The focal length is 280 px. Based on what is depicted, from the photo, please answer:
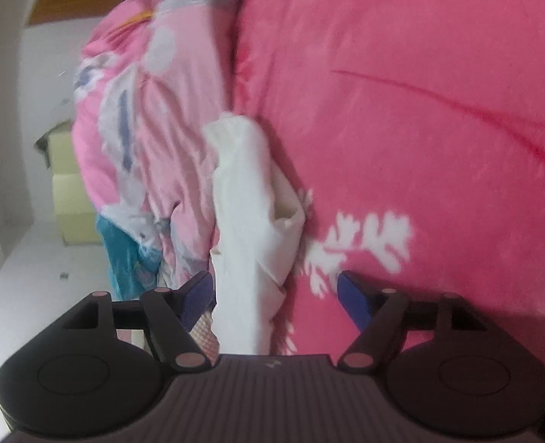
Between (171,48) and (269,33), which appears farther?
(171,48)

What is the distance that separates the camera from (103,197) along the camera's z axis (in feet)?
2.70

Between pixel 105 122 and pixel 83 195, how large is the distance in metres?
1.79

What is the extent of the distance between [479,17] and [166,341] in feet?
0.49

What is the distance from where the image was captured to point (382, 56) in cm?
12.1

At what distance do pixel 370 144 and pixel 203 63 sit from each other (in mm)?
424

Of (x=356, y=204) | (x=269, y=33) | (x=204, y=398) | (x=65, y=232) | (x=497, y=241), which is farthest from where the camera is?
(x=65, y=232)

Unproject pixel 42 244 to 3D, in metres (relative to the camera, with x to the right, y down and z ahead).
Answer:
(-2.246, 0.247, 2.122)

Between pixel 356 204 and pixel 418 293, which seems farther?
pixel 356 204

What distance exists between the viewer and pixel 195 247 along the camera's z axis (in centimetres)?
71.3

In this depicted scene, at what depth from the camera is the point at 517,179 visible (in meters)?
0.07

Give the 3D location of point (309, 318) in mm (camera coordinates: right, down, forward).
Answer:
(28, 73, 206)

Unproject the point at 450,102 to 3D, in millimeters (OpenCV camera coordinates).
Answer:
(70, -46, 88)

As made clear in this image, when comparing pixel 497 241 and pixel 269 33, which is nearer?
pixel 497 241

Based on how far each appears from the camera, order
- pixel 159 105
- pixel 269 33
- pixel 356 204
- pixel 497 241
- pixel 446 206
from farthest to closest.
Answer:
pixel 159 105 > pixel 269 33 > pixel 356 204 > pixel 446 206 > pixel 497 241

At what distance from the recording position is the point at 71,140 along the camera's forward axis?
1824mm

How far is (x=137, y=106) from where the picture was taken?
553mm

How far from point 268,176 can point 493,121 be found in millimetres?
169

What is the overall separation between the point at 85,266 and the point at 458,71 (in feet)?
8.64

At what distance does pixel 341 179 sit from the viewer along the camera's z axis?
16.6cm

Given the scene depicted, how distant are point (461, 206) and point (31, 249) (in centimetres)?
308.5

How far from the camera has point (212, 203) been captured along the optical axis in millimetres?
599

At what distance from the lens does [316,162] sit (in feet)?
0.64
